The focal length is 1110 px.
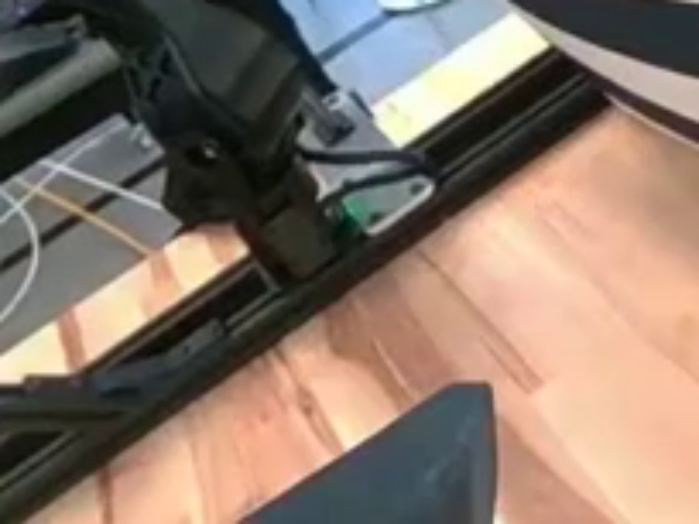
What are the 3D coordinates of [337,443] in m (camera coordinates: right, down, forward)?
(-0.003, 0.097, 0.619)

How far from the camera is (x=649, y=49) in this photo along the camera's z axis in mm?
436

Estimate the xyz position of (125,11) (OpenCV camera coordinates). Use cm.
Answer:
(-10.7, -12.6, 60.8)

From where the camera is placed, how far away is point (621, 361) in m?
0.546

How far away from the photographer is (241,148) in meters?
0.641

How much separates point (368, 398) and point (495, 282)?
9.6 cm

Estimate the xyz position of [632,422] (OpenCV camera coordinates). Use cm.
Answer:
(13.2, 7.7, 51.4)

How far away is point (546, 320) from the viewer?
597mm

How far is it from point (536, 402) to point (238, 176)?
21.4 cm

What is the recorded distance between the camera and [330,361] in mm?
673

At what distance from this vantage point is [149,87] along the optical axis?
2.099 feet

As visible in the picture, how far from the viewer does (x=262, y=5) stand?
106.2 cm

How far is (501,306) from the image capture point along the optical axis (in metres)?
0.627

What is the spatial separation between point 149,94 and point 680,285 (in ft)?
0.986

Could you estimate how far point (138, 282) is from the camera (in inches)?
33.09

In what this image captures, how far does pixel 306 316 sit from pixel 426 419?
24.35 inches
